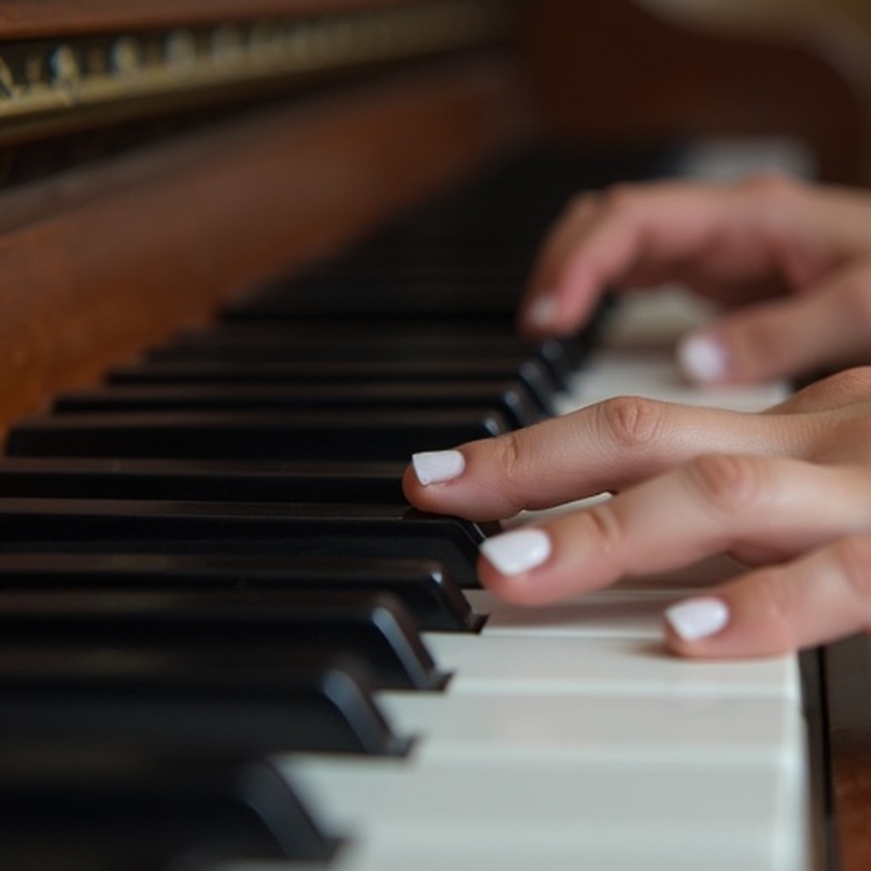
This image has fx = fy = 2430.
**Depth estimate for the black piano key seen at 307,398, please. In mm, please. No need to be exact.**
Roughly 432 mm.

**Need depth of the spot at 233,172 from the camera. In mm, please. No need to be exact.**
Roughly 526 mm.

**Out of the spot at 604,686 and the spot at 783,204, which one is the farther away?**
The spot at 783,204.

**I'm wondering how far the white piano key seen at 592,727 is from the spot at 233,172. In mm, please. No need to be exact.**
Roughly 241 mm.

